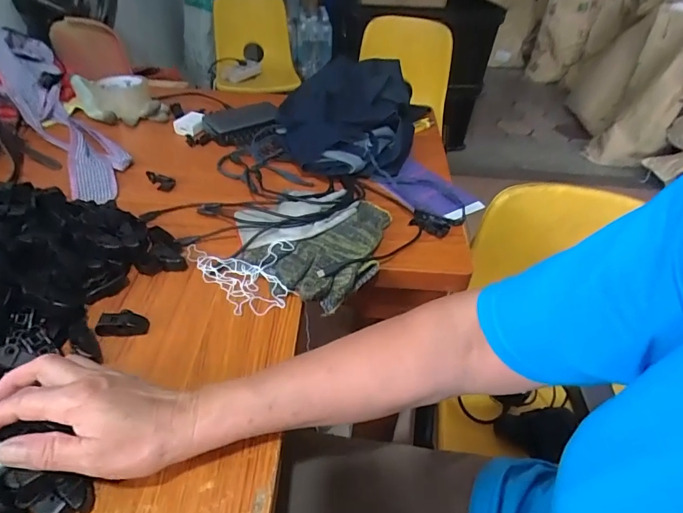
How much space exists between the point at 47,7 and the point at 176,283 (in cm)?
129.2

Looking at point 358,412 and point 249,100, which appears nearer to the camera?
point 358,412

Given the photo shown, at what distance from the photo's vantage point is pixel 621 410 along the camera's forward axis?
9.46 inches

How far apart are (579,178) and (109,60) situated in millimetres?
2030

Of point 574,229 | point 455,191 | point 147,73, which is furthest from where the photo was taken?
point 147,73

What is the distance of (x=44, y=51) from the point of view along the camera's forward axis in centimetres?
80.1

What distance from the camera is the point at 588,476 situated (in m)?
0.250

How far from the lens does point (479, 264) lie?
2.385ft

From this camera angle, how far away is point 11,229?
1.490 feet

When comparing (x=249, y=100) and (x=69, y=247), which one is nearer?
(x=69, y=247)

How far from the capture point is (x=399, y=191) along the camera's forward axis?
64.9 centimetres

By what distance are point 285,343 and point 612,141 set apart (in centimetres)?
242.6

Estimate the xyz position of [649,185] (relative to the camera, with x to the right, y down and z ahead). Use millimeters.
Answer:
(1417, -326, 2016)

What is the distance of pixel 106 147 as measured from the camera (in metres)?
0.670

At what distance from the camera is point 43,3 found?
1.267 m

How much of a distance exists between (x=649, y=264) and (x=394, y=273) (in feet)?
1.007

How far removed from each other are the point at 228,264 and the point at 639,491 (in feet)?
1.304

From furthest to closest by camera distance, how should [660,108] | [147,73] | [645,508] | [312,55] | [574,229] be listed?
1. [312,55]
2. [660,108]
3. [147,73]
4. [574,229]
5. [645,508]

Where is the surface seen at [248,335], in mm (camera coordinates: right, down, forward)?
(-93, 79, 441)

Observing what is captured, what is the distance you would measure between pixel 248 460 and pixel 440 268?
0.301m

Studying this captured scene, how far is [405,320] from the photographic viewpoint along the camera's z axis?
14.12 inches

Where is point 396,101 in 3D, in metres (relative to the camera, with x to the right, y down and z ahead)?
(0.096, -0.269, 0.761)

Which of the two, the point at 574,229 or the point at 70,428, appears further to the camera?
the point at 574,229
